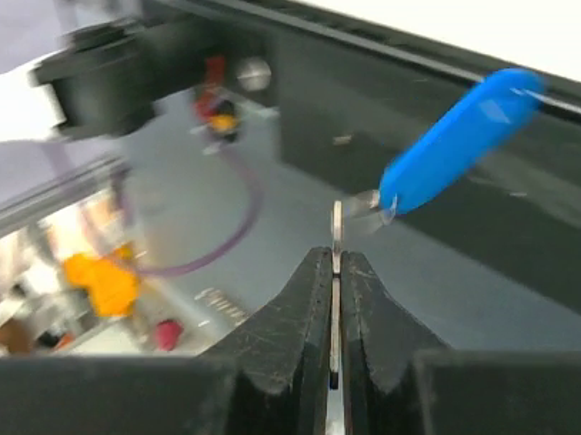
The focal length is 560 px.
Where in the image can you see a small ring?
(369, 200)

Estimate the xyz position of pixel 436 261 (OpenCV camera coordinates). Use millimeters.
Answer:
(117, 36, 445)

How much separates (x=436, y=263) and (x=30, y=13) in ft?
1.925

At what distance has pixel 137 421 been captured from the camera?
0.032 meters

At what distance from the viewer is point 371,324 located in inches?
3.60

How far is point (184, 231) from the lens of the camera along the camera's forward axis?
0.792 m

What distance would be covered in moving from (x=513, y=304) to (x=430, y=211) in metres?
0.091

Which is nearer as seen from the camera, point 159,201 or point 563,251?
point 563,251

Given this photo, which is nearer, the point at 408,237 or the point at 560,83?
the point at 560,83

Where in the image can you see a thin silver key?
(336, 223)

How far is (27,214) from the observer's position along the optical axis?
0.792m

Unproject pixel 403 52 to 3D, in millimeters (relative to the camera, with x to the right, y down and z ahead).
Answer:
(76, -112, 369)

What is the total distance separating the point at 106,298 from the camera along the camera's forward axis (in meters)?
1.033

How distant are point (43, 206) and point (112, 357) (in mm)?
835

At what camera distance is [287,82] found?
1.551 ft

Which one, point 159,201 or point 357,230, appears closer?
point 357,230

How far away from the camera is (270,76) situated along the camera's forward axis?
1.598 ft

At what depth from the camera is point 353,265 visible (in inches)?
4.96

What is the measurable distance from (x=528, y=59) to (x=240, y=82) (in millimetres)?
284
